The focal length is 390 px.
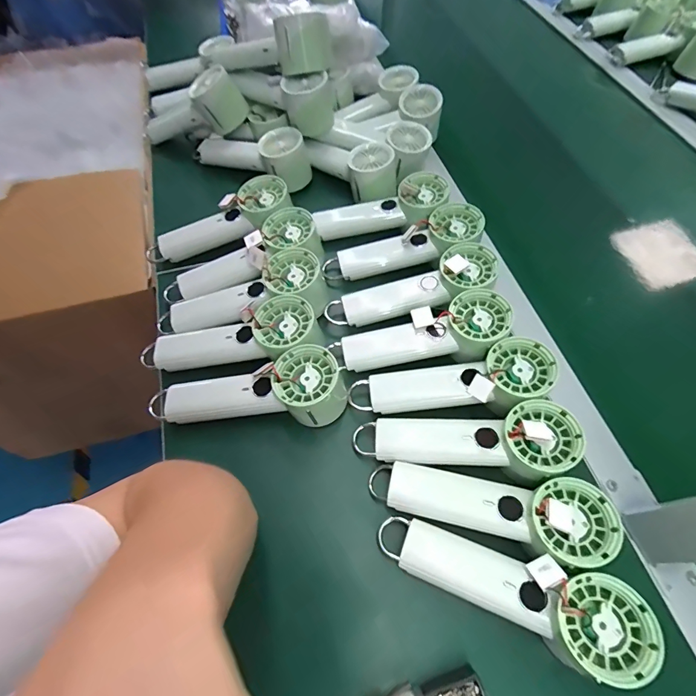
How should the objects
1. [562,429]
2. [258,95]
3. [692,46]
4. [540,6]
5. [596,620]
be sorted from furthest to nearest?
1. [540,6]
2. [692,46]
3. [258,95]
4. [562,429]
5. [596,620]

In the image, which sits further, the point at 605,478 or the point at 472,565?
the point at 605,478

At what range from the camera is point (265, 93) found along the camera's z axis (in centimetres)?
57.6

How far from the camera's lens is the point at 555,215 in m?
0.811

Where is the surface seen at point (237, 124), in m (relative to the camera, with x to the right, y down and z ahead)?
(-0.173, -0.348, 0.608)

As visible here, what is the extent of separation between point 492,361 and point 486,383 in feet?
0.093

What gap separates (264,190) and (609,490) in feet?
1.673

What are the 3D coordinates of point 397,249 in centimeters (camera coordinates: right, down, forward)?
(6.1, -12.2, 48.3)

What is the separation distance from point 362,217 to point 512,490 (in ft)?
1.179

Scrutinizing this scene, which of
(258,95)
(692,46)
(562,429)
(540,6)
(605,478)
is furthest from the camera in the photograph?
(540,6)

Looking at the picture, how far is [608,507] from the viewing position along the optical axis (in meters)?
0.307

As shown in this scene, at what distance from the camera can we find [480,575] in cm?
31.0

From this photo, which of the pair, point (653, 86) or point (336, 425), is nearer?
point (336, 425)

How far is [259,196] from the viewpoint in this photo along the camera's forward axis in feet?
1.646

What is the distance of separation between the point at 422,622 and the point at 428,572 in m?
0.058

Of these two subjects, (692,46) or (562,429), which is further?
(692,46)

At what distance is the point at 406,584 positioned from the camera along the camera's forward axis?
35.2 centimetres

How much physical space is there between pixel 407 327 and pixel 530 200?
0.568 metres

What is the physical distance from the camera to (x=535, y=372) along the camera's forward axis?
0.373m

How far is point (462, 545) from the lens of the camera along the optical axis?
0.326 m

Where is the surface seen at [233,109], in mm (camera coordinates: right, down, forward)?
(-170, -354, 576)

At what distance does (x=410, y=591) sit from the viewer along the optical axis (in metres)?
0.348

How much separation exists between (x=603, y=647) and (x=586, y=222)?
2.549ft
